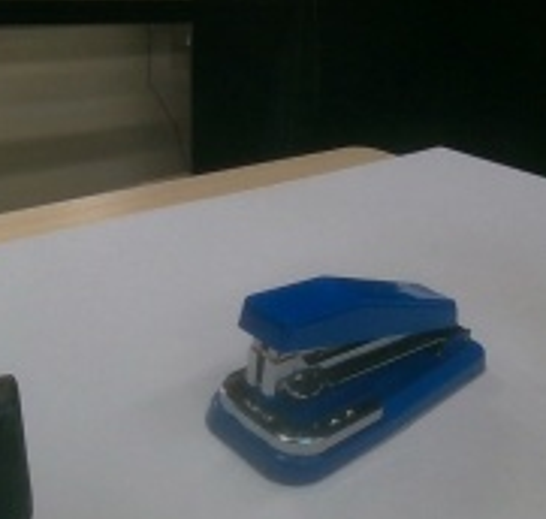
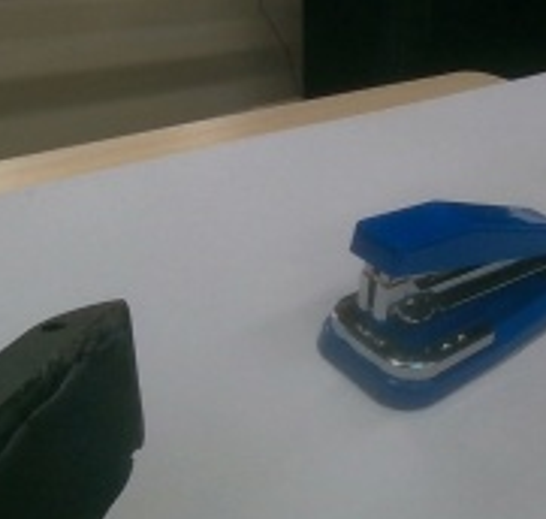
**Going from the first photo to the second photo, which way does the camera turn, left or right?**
left

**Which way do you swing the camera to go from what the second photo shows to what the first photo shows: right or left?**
right

